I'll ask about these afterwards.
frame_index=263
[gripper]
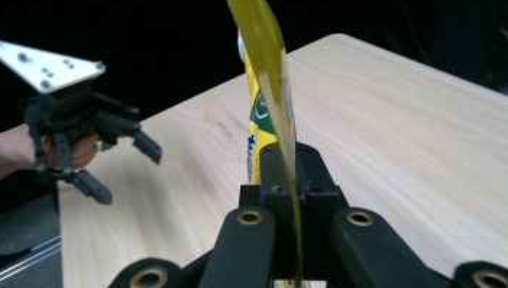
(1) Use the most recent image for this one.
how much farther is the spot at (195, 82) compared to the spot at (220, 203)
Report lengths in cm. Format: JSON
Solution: {"value_cm": 70.8}
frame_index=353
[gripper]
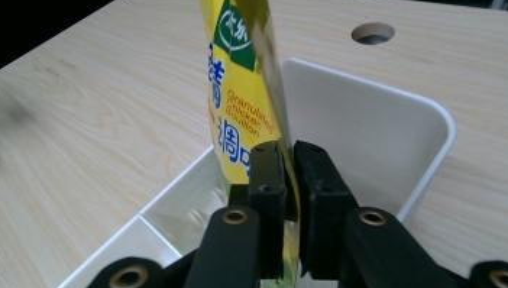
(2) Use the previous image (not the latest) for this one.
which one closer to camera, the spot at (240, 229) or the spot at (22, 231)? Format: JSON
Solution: {"value": "spot at (240, 229)"}
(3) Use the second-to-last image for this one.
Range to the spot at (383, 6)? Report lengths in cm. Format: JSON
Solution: {"value_cm": 127.2}
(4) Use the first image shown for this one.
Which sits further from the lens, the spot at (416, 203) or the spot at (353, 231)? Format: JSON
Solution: {"value": "spot at (416, 203)"}
